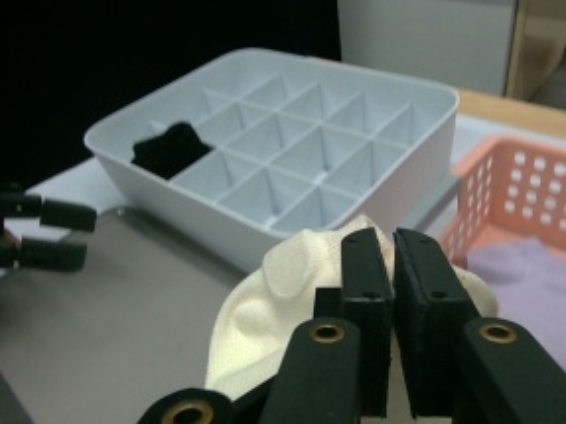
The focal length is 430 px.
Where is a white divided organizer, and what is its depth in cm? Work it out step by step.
Pixel: (326, 133)
Edges: (125, 195), (459, 99)
Span in pixels = sqrt((459 - 125)^2 + (195 - 99)^2) = 348 px
Real span: about 33.5 cm
Depth = focal length * real span / span in pixels = 430 * 33.5 / 348 = 41.4 cm
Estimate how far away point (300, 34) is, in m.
1.541
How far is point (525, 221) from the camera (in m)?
0.353
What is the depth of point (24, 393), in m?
0.304
